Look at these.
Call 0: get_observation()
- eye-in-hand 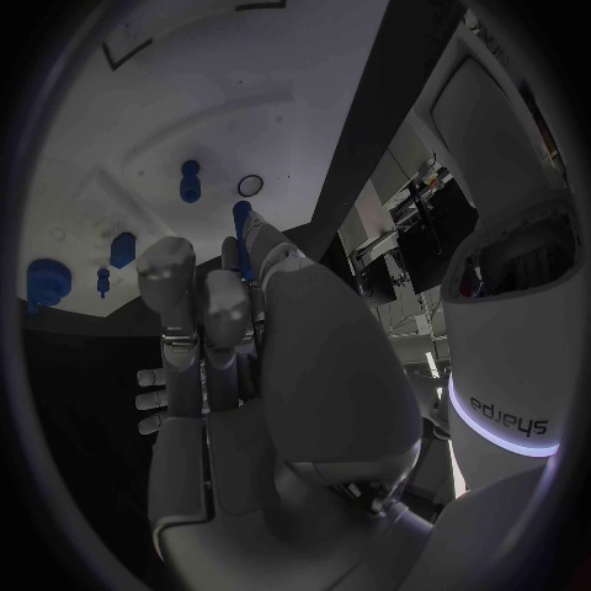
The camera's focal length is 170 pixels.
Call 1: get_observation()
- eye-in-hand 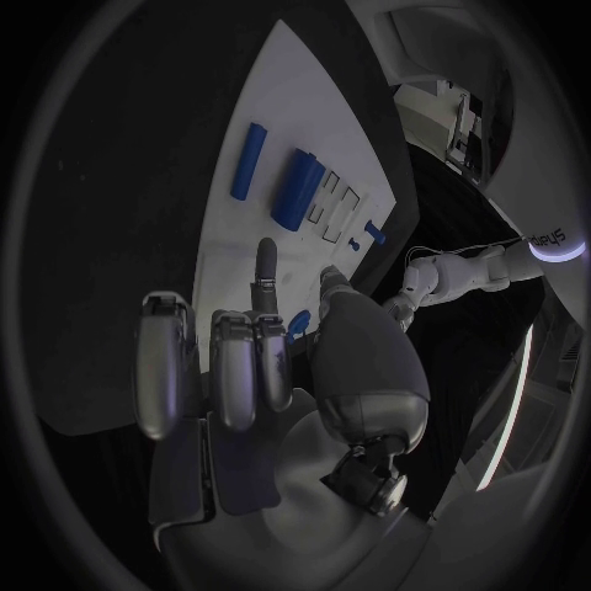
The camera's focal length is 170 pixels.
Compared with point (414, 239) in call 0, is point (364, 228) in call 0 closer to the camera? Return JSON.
{"value": false}
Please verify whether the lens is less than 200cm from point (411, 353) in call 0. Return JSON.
{"value": false}
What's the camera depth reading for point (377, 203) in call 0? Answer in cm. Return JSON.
{"value_cm": 126.4}
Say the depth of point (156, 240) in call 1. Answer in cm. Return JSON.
{"value_cm": 11.4}
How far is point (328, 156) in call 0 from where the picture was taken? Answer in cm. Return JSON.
{"value_cm": 13.7}
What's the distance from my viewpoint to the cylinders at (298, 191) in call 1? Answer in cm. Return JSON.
{"value_cm": 14.0}
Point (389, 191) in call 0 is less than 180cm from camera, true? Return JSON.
{"value": true}
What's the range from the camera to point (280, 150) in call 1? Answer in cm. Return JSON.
{"value_cm": 13.3}
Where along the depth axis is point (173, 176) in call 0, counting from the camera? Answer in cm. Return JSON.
{"value_cm": 8.4}
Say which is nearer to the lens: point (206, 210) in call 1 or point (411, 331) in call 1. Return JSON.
{"value": "point (206, 210) in call 1"}
